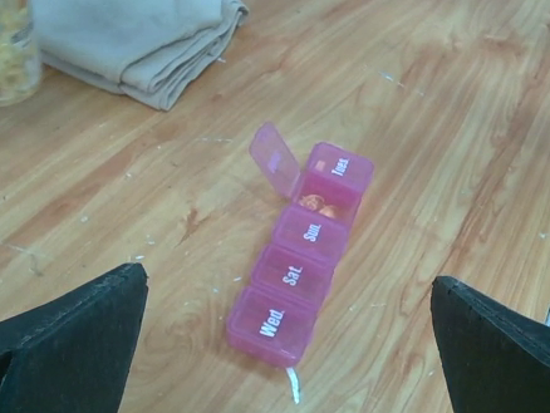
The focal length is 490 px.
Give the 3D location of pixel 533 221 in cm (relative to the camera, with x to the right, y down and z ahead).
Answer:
(17.8, 1.0, 33.1)

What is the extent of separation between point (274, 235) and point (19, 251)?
0.441ft

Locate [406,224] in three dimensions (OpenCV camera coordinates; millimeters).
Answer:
(84, 11, 312)

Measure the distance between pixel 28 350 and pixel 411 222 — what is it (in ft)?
0.86

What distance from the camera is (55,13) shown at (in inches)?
13.46

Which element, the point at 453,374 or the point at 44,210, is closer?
the point at 453,374

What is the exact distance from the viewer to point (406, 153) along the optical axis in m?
0.35

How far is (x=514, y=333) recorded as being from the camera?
95 mm

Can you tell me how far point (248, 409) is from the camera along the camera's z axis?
0.23m

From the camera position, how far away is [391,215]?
314 millimetres

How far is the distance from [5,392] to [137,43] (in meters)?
0.29

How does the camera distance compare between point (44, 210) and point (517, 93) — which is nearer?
point (44, 210)

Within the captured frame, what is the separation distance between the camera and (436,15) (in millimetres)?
478

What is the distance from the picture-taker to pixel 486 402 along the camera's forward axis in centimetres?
10.3

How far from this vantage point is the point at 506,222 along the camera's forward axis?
0.33 m

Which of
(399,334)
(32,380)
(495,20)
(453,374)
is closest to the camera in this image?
(32,380)

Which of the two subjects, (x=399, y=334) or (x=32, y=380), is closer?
(x=32, y=380)

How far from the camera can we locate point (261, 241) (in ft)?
0.94

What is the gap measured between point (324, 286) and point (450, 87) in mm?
246

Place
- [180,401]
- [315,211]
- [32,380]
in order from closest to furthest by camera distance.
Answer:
[32,380] → [180,401] → [315,211]

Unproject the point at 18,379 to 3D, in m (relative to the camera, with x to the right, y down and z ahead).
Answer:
(-0.043, 0.029, 0.082)

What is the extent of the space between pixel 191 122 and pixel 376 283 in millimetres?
163

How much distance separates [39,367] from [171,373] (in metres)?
0.15
